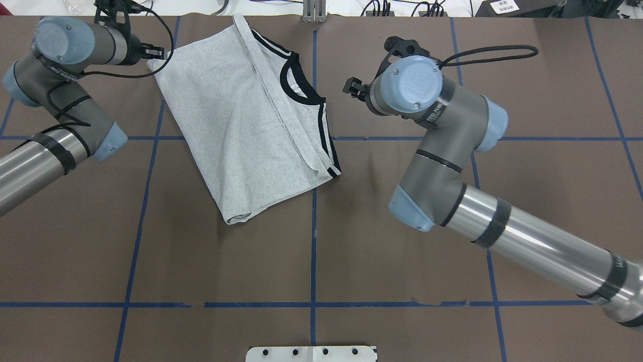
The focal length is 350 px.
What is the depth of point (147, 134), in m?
0.90
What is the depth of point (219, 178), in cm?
84.2
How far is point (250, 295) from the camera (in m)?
0.76
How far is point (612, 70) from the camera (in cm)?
98.3
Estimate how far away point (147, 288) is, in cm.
76.2
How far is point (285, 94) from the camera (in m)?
0.93
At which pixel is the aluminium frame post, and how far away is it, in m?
(314, 11), 0.997 m
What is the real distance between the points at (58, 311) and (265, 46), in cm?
80.5
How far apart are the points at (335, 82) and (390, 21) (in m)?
0.27
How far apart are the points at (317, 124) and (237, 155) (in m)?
0.21
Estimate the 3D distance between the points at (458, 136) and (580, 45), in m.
0.82
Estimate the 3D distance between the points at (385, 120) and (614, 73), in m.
0.67
